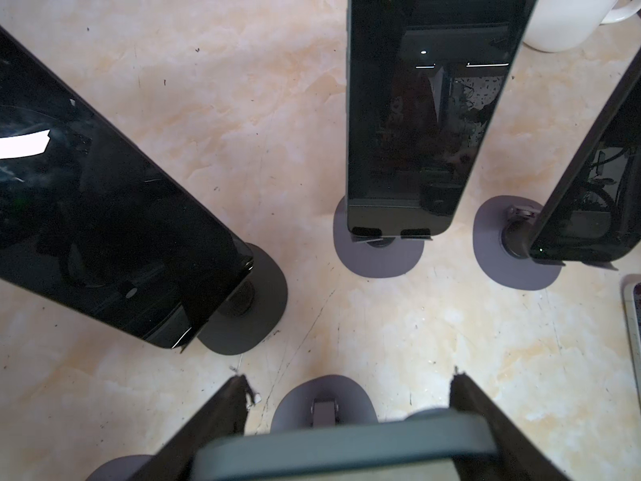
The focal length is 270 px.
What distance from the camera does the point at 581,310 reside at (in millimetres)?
213

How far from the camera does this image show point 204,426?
0.255 ft

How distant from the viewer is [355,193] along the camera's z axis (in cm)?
15.9

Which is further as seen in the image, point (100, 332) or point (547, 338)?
point (100, 332)

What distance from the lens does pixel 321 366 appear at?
22.1 centimetres

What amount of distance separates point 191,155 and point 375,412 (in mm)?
269

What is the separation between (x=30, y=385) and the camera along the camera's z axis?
23.6 centimetres

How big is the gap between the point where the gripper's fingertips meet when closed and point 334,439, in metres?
0.039

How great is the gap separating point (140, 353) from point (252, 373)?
9.2 cm

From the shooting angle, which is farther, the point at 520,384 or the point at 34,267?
the point at 520,384

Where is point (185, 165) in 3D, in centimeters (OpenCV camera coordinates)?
(-12.6, -6.7, 27.1)

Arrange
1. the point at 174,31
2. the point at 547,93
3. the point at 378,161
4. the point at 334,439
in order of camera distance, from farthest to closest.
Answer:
the point at 174,31 > the point at 547,93 > the point at 378,161 > the point at 334,439

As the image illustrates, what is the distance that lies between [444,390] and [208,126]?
1.018 feet

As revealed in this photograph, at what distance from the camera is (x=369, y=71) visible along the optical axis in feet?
0.371

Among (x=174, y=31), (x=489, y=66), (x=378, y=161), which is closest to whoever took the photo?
(x=489, y=66)

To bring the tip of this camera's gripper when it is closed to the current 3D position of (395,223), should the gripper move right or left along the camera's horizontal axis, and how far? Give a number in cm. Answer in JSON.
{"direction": "right", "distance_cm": 4.1}

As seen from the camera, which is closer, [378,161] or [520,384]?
[378,161]

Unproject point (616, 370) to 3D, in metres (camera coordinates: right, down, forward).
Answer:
(0.247, 0.102, 0.201)

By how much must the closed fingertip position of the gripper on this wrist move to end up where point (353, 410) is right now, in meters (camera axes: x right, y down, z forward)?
(0.018, 0.074, 0.118)

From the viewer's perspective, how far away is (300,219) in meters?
0.251

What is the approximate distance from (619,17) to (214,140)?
17.79 inches

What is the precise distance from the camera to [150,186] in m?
0.139

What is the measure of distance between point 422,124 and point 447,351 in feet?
0.571

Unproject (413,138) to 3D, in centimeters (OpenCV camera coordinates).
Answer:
(4.8, -4.9, 13.2)

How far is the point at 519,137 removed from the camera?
9.99 inches

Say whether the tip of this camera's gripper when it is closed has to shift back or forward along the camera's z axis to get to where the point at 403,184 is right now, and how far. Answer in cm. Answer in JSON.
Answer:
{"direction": "forward", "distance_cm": 5.8}

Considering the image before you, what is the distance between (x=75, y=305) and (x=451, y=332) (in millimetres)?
241
